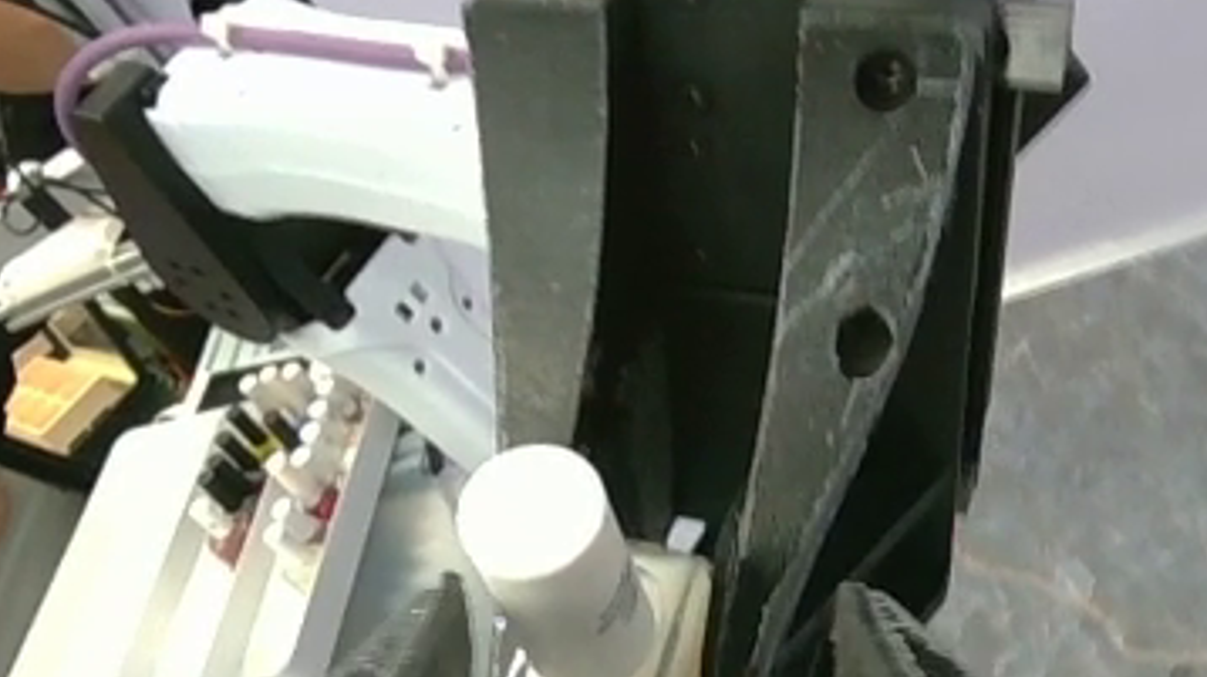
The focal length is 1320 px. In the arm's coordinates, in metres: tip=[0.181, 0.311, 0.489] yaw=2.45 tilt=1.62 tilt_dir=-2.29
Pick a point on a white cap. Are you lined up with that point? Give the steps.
White cap: at (534, 520)
Where the gripper would land if lowered straight down: (657, 621)
Gap right in the image ≈ -0.004 m
Gap up in the image ≈ 0.000 m
Image right, in the arm's axes = (cos(yaw), sin(yaw)) = (cos(2.45), sin(2.45)) = (-0.770, 0.638)
Image up, in the arm's axes = (-sin(yaw), cos(yaw)) = (-0.638, -0.770)
Move = gap right × image right + gap up × image up = -0.004 × (-0.770, 0.638) + 0.000 × (-0.638, -0.770) = (0.003, -0.003) m
New position = tip + move = (0.181, 0.311) + (0.003, -0.003) = (0.184, 0.308) m
Length of the move = √(0.003² + (-0.003)²) = 0.004 m
Lined up (within 0.02 m)? 0.004 < 0.02, so yes
